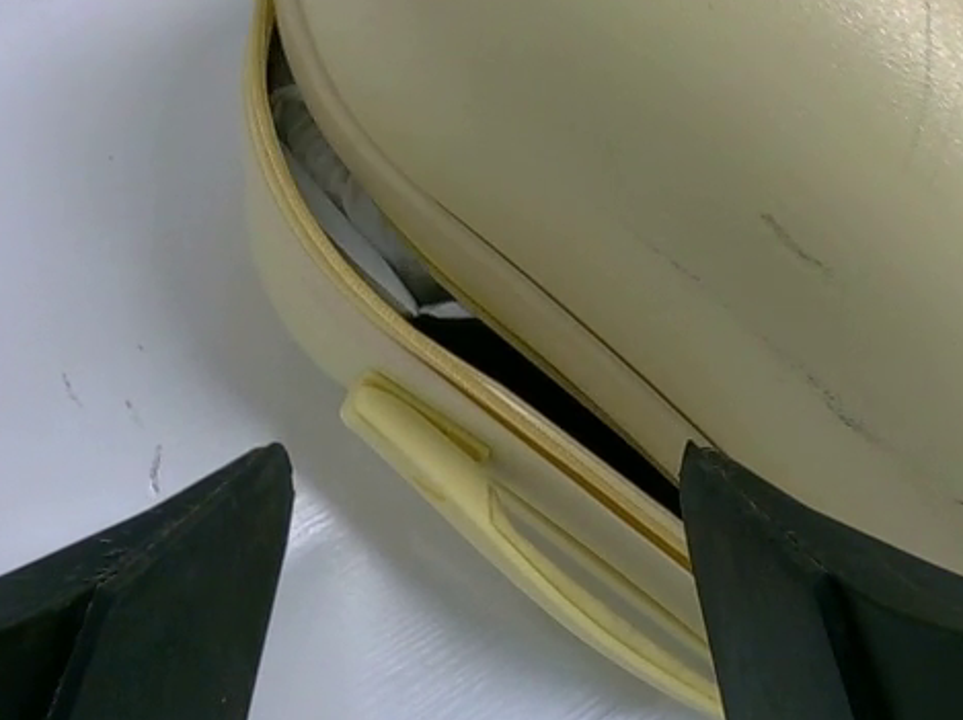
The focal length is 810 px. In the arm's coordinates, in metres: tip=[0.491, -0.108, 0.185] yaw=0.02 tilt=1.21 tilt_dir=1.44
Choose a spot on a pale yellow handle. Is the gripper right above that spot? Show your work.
Pale yellow handle: pixel (444, 460)
Spot straight below the gripper: (334, 543)
Error right in the image ≈ 0.018 m
Error up in the image ≈ 0.018 m
Image right, in the arm's axes = (cos(yaw), sin(yaw)) = (cos(0.02), sin(0.02)) = (1.000, 0.020)
Image up, in the arm's axes = (-sin(yaw), cos(yaw)) = (-0.020, 1.000)
Move = error right × image right + error up × image up = 0.018 × (1.000, 0.020) + 0.018 × (-0.020, 1.000) = (0.018, 0.018) m
Goal = tip + move = (0.491, -0.108) + (0.018, 0.018) = (0.509, -0.090) m
Length of the move = √(0.018² + 0.018²) = 0.025 m
Lined up (within 0.02 m)? 0.025 ≥ 0.02, so no
